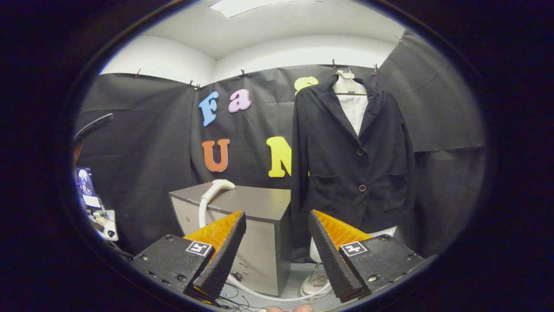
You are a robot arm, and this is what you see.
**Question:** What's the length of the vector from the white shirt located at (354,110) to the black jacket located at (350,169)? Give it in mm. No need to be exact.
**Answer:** 242 mm

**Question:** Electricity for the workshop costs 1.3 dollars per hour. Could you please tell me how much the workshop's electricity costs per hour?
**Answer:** The workshop's electricity costs 1.3 dollars per hour.

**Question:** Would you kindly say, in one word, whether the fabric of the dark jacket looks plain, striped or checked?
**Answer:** Plain

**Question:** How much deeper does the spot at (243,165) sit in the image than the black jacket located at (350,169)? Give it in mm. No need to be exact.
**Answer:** 659 mm

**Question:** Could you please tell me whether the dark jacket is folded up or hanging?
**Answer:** It is hanging up.

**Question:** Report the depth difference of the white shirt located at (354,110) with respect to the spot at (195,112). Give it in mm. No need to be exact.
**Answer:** -723 mm

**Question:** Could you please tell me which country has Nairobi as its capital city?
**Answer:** Nairobi is the capital city of Kenya.

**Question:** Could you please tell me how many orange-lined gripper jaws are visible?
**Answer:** There are two orange-lined gripper jaws visible.

